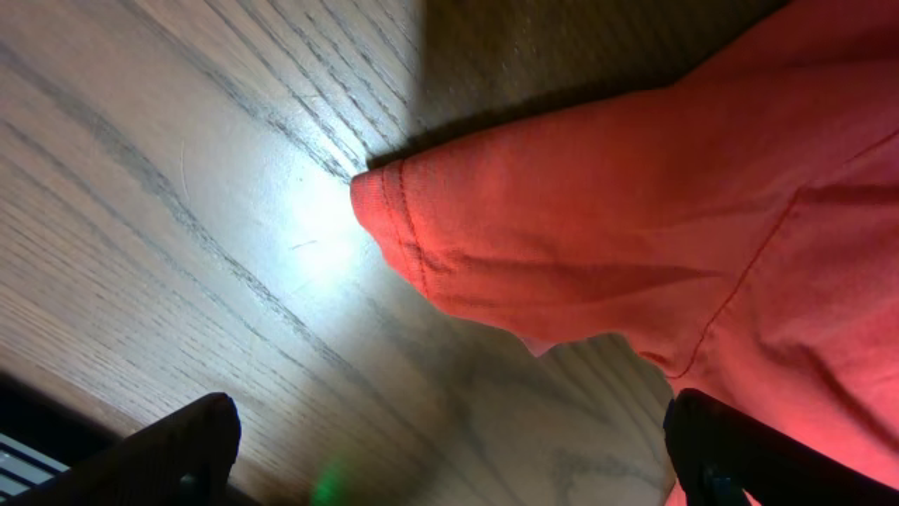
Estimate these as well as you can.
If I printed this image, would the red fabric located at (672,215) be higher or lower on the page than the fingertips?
higher
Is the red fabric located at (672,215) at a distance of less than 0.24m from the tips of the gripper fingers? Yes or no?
yes
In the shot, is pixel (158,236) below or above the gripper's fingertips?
above
